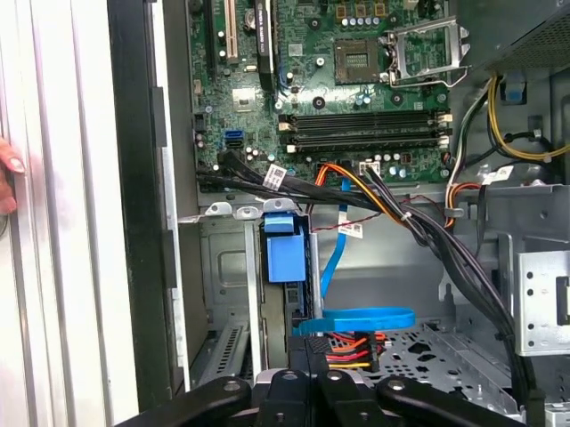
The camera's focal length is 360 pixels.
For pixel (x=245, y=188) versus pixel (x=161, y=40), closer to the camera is pixel (x=161, y=40).
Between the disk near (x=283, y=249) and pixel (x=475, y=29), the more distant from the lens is pixel (x=475, y=29).
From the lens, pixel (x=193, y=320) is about 29.4 centimetres away.
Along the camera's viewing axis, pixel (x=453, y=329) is 34.8 centimetres out.
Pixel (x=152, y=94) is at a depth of 18.6 centimetres.
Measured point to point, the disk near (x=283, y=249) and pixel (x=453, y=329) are 24.2 centimetres apart.
